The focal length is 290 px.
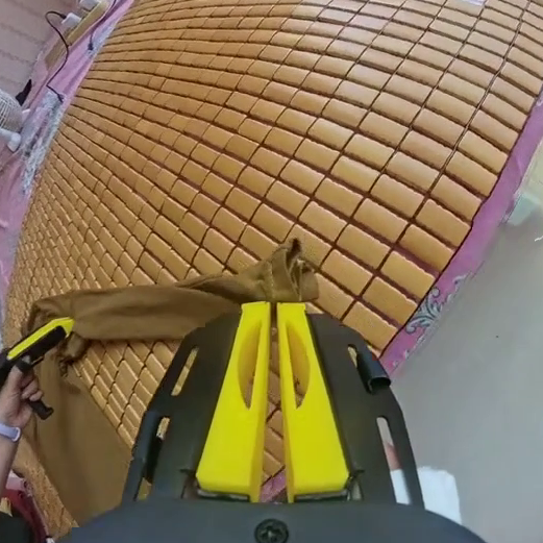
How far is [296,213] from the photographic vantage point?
222 mm

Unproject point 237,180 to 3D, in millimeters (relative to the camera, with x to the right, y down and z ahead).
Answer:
(-30, -80, 253)

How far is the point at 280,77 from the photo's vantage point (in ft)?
0.80

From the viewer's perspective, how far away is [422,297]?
0.570 ft

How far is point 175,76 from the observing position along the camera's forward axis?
318mm

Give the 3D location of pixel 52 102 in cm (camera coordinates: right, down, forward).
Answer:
(-53.4, -43.2, 54.3)

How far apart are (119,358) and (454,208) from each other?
1.181 feet

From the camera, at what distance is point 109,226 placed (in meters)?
0.34

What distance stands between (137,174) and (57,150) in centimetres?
33.7

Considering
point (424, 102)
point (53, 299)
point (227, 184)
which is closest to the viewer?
point (424, 102)

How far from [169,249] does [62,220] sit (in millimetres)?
303

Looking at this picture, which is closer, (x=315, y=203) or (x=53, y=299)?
(x=315, y=203)

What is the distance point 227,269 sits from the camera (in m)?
0.25

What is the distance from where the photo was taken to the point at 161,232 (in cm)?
29.1

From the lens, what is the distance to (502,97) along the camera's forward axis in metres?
0.15

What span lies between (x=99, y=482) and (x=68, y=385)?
0.15m

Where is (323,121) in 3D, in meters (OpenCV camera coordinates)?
(0.041, -0.121, 0.219)

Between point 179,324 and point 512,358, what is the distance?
2.096 feet

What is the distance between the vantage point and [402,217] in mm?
185

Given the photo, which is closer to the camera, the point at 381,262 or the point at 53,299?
the point at 381,262

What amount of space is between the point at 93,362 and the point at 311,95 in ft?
1.30

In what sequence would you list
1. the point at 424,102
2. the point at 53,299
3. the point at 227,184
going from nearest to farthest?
1. the point at 424,102
2. the point at 227,184
3. the point at 53,299
